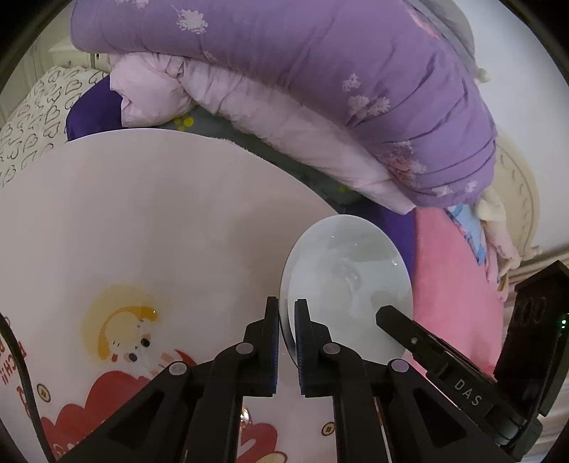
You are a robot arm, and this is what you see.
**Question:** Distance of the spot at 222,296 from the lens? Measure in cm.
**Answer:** I'd say 16.7 cm.

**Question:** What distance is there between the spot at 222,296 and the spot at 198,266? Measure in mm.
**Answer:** They're about 29 mm apart.

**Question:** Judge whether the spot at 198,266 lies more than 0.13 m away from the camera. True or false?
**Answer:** True

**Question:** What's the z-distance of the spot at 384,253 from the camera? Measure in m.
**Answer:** 0.168 m, roughly.

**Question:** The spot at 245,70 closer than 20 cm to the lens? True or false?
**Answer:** False

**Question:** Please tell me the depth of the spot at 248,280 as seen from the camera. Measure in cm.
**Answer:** 17.9 cm, roughly.

